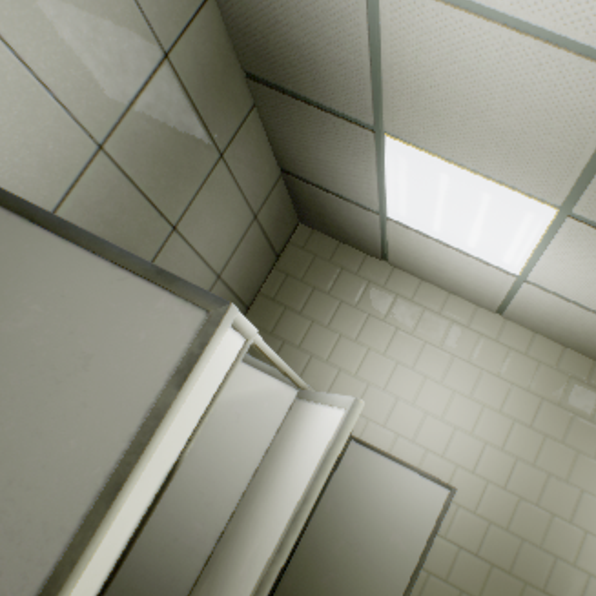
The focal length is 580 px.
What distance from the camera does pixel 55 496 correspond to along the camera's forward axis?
1.09 m

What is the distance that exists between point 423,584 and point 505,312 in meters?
2.05

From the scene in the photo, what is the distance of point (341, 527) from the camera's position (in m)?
3.94

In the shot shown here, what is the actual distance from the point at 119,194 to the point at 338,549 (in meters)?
2.65

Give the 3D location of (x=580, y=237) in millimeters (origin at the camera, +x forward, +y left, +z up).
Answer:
(2775, -1440, 305)

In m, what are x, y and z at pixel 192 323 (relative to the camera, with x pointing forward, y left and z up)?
(1.14, 0.19, -0.05)

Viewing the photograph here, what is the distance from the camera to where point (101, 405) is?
44.2 inches

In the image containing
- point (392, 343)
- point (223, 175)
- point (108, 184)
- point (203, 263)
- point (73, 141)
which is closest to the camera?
point (73, 141)

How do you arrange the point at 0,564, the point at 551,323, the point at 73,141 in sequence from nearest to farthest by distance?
the point at 0,564 < the point at 73,141 < the point at 551,323

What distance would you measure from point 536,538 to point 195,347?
3765 mm

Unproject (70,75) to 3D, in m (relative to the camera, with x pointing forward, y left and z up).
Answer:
(2.20, 0.78, 0.78)

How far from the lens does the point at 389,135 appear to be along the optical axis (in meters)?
2.94

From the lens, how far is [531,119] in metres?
2.20

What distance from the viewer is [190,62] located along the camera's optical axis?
2745 millimetres

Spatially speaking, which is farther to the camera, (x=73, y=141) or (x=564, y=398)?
(x=564, y=398)

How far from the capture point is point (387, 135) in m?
2.95

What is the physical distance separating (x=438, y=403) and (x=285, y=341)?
1.29 m

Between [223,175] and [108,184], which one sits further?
[223,175]

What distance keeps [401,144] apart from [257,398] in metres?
1.52

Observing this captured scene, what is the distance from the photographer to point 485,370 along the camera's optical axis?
434 centimetres

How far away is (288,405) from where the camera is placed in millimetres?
2162

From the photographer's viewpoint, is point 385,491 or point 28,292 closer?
point 28,292

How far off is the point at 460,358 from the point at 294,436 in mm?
2929
